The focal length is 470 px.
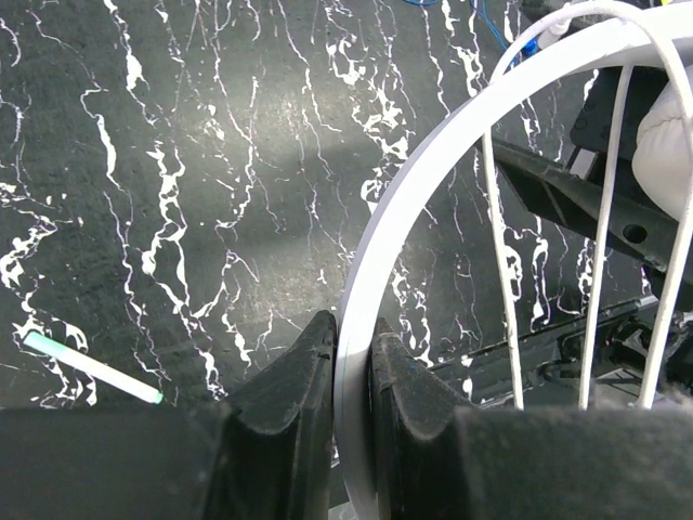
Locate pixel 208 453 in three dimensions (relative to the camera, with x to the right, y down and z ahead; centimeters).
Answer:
(-0.9, 1.3, 3.2)

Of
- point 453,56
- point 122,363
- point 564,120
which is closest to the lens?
point 122,363

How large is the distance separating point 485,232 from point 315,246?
0.632 feet

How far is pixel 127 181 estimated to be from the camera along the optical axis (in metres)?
0.41

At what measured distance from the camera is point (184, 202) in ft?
1.39

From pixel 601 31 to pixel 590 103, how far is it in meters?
0.15

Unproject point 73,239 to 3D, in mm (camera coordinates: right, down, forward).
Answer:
(-232, -17, 402)

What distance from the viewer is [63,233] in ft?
1.31

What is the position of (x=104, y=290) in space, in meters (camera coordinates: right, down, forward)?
(-0.212, 0.027, 0.415)

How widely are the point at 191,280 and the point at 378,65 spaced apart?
27.1 cm

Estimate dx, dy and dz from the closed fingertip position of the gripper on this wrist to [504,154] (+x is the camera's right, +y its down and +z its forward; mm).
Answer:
(64, -63, 45)

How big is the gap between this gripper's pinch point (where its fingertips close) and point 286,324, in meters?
0.33

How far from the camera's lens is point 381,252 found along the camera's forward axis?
110 mm

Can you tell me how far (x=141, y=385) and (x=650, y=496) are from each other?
0.46m

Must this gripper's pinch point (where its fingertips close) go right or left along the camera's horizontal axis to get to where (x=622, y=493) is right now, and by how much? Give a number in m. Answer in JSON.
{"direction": "right", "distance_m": 0.016}

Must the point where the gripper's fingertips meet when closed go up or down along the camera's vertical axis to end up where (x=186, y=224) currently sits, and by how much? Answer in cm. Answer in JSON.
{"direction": "up", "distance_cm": 5.1}

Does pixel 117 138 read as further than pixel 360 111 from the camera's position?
No

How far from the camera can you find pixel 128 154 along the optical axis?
404mm

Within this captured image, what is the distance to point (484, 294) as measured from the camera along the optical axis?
527 mm

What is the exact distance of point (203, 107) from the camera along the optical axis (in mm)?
415

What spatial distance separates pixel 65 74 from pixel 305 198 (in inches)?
8.70

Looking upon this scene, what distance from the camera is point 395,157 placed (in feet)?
1.55

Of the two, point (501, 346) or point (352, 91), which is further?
point (501, 346)

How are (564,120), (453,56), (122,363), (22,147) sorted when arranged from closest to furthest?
1. (22,147)
2. (122,363)
3. (453,56)
4. (564,120)

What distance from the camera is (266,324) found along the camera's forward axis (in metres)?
0.46

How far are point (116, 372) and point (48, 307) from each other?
0.262 feet

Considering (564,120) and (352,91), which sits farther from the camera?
(564,120)
